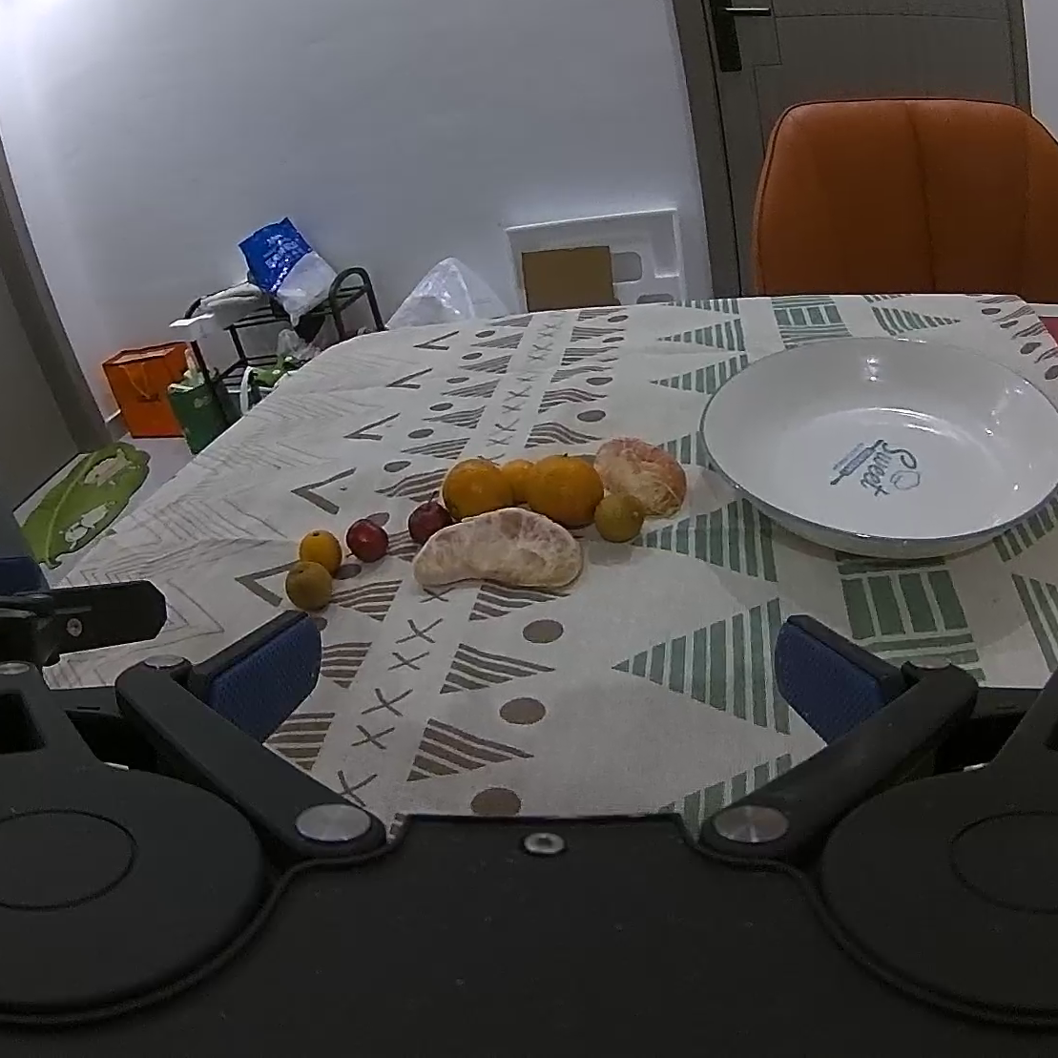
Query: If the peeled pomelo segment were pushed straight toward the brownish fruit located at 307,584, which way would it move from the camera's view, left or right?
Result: left
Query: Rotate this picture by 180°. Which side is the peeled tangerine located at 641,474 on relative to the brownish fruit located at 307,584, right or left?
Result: left
